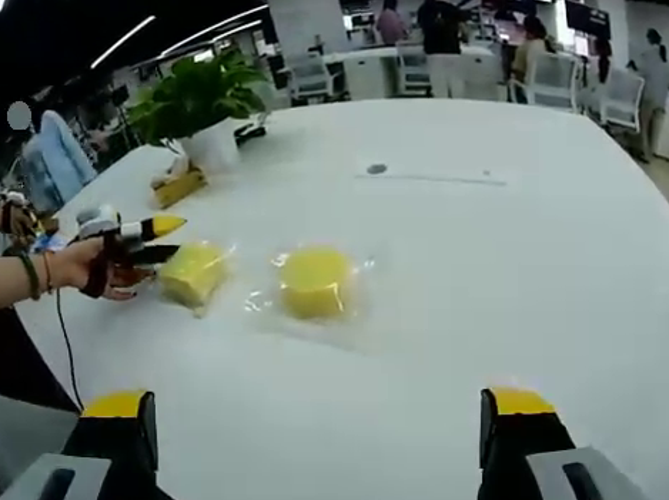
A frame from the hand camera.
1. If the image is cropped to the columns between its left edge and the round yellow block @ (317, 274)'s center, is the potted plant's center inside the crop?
Yes.
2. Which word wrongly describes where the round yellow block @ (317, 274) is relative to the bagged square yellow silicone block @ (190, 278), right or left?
Left.
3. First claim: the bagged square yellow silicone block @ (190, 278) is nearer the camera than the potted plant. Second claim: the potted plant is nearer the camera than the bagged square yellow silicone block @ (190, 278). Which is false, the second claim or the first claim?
The second claim.
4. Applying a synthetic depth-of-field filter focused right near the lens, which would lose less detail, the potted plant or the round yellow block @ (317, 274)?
The round yellow block.
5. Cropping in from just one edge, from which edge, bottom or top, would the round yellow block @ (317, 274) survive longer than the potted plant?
Top.
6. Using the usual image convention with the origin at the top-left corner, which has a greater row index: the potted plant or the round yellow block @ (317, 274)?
The round yellow block.
